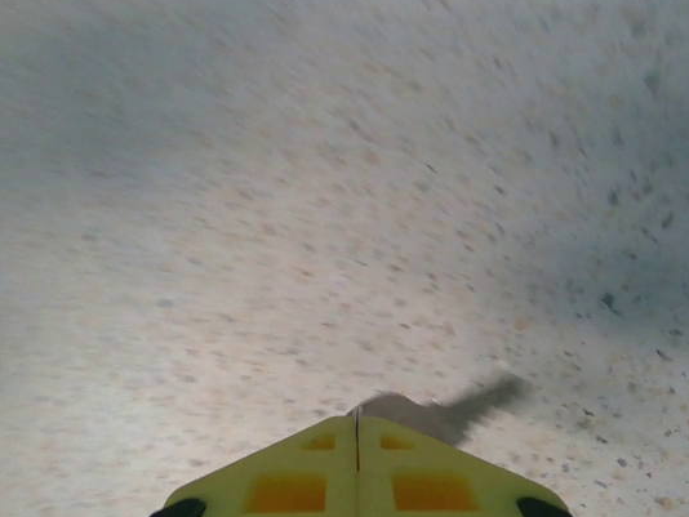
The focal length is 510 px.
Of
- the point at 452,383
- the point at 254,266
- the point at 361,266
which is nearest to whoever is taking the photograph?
the point at 452,383

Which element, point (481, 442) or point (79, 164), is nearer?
point (481, 442)

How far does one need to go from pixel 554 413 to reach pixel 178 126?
0.684 ft

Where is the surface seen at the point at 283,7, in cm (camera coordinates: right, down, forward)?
(-2.7, -11.2, 22.4)

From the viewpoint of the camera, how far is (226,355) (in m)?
0.221

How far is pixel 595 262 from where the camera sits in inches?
6.04

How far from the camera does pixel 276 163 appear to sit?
218mm

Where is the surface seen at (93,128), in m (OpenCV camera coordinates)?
(-0.142, -0.074, 0.285)

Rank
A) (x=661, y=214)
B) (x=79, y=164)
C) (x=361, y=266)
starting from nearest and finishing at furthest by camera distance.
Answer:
(x=661, y=214) → (x=361, y=266) → (x=79, y=164)

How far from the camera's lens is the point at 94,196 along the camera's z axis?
0.914ft

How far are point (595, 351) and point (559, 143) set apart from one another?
6.6cm

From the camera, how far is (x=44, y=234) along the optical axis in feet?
0.980

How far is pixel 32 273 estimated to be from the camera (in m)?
0.301

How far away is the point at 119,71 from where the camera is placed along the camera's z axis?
27.8 centimetres

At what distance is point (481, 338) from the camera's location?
0.168 meters

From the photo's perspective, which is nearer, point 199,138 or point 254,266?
point 254,266

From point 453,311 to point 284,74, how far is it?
0.415ft

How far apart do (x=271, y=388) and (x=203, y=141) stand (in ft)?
0.395

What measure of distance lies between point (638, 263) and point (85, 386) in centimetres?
26.2

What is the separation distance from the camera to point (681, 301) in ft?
0.464

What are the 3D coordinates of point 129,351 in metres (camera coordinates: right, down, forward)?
(-0.107, 0.046, 0.253)

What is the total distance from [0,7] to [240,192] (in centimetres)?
27.3
